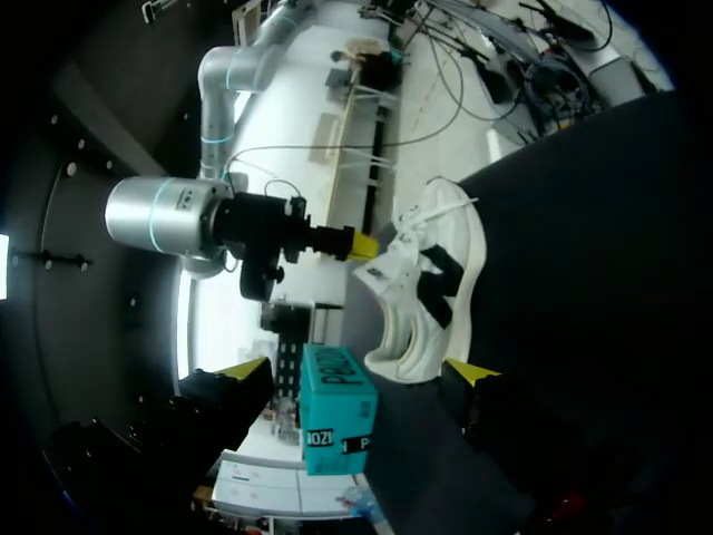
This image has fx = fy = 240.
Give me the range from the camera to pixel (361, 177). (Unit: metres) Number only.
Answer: 3.41
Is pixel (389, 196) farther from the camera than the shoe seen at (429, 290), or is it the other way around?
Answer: pixel (389, 196)
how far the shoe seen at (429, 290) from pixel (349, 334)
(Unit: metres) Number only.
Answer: 0.64
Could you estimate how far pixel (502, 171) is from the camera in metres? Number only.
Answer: 0.24
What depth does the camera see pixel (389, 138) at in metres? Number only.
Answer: 3.16
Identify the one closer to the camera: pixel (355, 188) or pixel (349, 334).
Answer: pixel (349, 334)
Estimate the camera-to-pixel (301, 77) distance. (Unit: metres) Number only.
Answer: 3.18
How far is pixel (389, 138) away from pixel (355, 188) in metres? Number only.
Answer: 0.97
